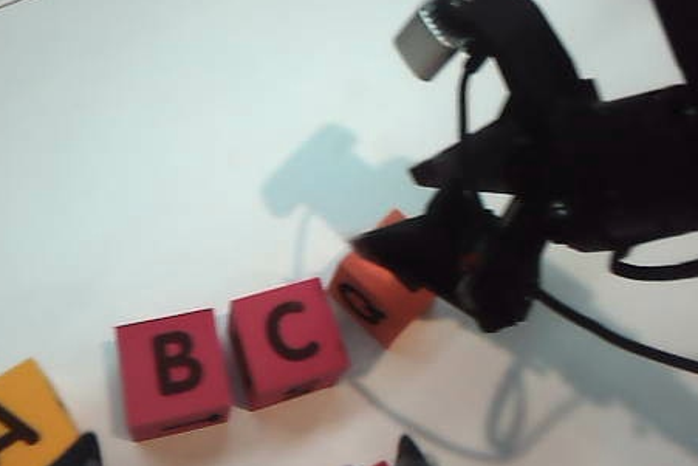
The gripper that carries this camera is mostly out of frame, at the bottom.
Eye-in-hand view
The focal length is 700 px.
Counting only the direction the gripper points, the pink cube at (288, 341) is ahead of the jaw tips by 8.4 in.
From the fingertips, the distance to the yellow-orange cube at (0, 434) comes to 11.0 in.
